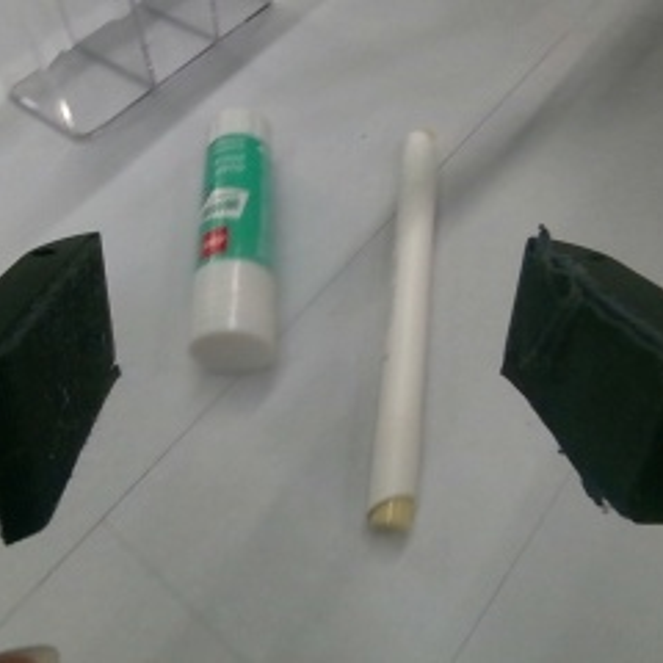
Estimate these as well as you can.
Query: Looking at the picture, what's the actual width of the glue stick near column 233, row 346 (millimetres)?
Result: around 23 mm
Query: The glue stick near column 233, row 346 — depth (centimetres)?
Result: around 17.5 cm
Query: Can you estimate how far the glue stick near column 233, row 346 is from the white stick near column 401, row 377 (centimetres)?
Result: around 4.9 cm
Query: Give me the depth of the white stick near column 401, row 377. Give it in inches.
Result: around 6.8 in
